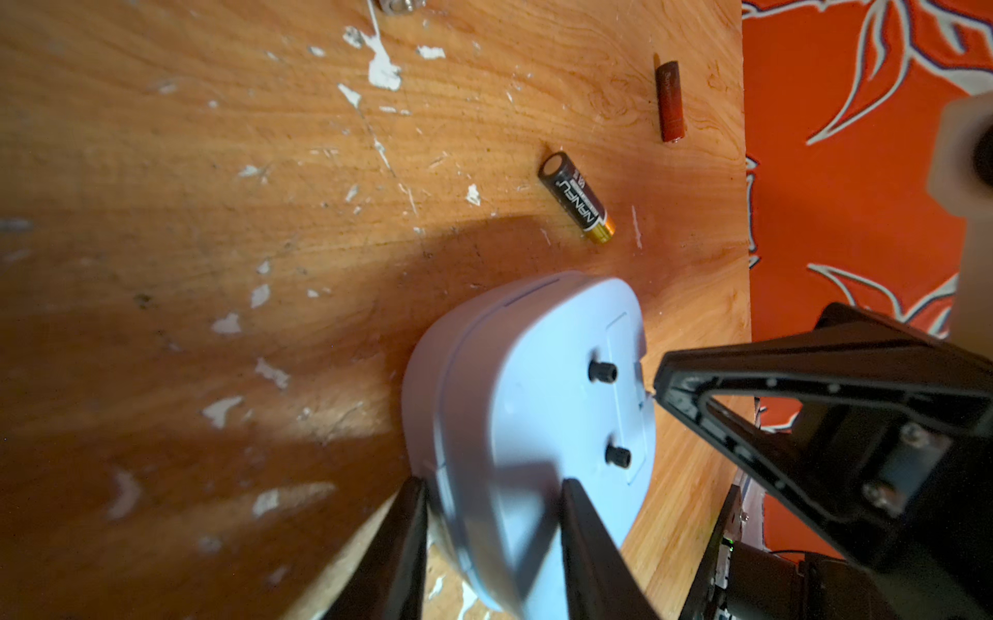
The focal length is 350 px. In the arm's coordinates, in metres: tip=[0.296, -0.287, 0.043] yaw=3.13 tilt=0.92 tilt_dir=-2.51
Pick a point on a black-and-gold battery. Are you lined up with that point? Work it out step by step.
Black-and-gold battery: at (560, 175)
Going straight down, the gripper lands at: (502, 496)
Gap right in the picture ≈ 0.050 m
Gap up in the picture ≈ 0.101 m
Picture right, in the arm's axes = (cos(yaw), sin(yaw)) = (cos(3.13), sin(3.13)) = (-1.000, 0.012)
Picture up, in the arm's axes = (-sin(yaw), cos(yaw)) = (-0.012, -1.000)
Move = gap right · picture right + gap up · picture up = 0.050 · (-1.000, 0.012) + 0.101 · (-0.012, -1.000) = (-0.051, -0.100) m
Target = tip + move = (0.296, -0.287) + (-0.051, -0.100) = (0.245, -0.387) m
Length of the move = √((-0.051)² + (-0.100)²) = 0.112 m
Lined up (within 0.02 m)? 0.112 ≥ 0.02, so no
